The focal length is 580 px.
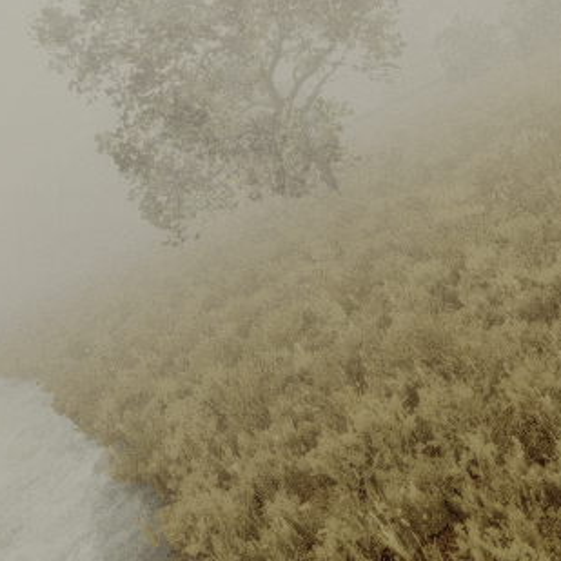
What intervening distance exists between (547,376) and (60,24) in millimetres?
12418

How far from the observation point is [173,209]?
17015 millimetres

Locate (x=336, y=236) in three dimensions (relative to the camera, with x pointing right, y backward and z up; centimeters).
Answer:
(115, -1281, 103)

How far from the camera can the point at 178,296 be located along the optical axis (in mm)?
14671

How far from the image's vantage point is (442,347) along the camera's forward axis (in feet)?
20.5

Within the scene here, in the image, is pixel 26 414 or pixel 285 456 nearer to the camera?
pixel 285 456

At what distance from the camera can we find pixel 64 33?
1273 cm

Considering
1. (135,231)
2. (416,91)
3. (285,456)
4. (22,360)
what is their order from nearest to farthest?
(285,456)
(22,360)
(416,91)
(135,231)

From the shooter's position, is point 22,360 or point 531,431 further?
point 22,360

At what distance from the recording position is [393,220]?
39.6ft

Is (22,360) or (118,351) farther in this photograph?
(22,360)

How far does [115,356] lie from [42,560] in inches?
235

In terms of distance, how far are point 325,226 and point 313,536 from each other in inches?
384

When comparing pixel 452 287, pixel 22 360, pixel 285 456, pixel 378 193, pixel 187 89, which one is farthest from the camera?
pixel 22 360

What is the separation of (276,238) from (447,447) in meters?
12.0

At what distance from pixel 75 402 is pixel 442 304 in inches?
289

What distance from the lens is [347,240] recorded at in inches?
463

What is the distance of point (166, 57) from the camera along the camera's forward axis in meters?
12.7

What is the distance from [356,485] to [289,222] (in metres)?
11.4

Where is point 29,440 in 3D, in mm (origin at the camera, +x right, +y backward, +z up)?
(-5456, -12692, -3362)

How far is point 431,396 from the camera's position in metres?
5.44

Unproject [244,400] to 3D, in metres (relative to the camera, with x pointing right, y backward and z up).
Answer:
(-0.48, -7.24, -1.36)

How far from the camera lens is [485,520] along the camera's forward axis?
442 centimetres
